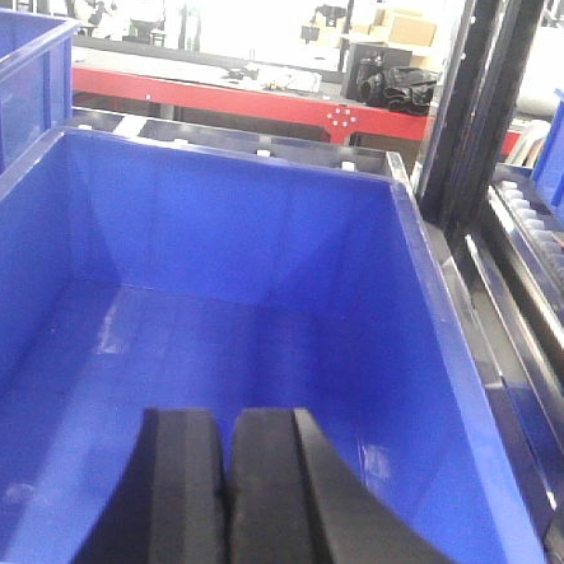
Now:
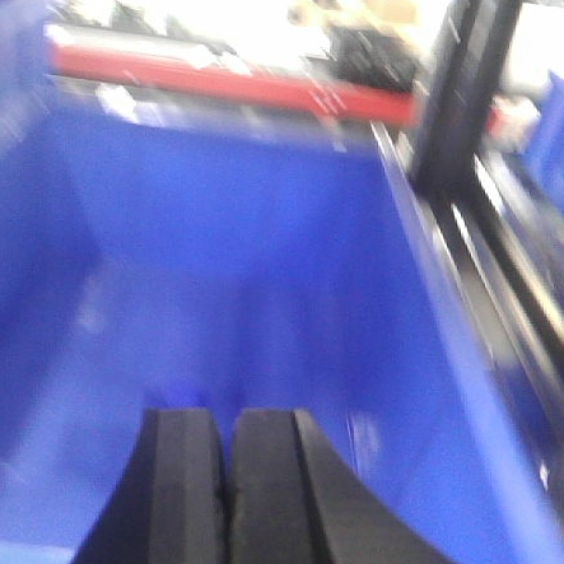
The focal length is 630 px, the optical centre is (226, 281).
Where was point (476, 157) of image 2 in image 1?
[488, 180]
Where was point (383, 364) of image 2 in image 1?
[393, 391]
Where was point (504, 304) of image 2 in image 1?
[517, 331]
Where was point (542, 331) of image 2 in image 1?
[553, 357]
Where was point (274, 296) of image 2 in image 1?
[288, 320]
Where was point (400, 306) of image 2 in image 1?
[409, 335]
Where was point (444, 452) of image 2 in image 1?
[450, 481]
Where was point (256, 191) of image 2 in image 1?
[270, 219]
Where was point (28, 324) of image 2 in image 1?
[50, 347]
